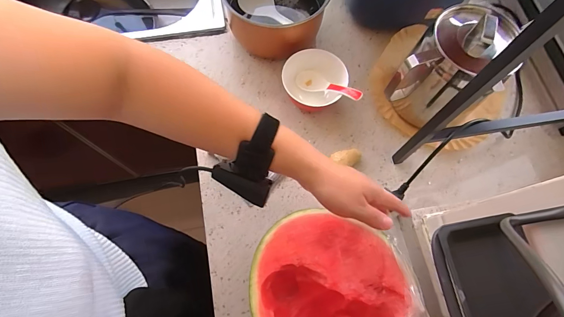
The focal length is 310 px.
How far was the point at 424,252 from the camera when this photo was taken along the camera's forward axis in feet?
1.456

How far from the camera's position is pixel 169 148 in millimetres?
1137

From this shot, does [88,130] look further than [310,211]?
Yes

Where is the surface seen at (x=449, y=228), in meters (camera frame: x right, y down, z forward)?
(0.148, 0.062, 0.271)

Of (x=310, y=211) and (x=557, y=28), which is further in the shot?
(x=310, y=211)

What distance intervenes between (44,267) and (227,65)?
48.2 cm

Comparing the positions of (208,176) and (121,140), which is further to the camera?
(121,140)

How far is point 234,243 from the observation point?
1.587 ft

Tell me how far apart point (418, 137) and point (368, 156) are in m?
0.104

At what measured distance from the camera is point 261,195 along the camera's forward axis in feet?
1.136

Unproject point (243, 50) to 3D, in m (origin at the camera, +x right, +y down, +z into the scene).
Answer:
(-0.076, -0.212, 0.602)

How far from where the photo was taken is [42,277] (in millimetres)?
175

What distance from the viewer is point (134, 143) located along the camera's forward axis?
1.078 m

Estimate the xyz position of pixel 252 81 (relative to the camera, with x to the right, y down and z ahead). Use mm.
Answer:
(-55, -146, 583)

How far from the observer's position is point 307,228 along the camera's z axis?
1.326 ft

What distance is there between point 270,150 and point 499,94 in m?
0.514

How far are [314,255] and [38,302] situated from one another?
282 millimetres

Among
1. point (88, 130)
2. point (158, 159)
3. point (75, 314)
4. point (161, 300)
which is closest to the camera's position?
point (75, 314)

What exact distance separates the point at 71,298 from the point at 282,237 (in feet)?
0.798

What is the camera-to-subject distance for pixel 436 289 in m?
0.431

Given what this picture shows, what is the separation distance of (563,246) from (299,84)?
43.5 centimetres

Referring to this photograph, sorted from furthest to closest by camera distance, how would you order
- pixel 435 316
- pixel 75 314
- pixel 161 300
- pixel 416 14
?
pixel 416 14 → pixel 435 316 → pixel 161 300 → pixel 75 314

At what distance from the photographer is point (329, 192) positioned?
316 mm
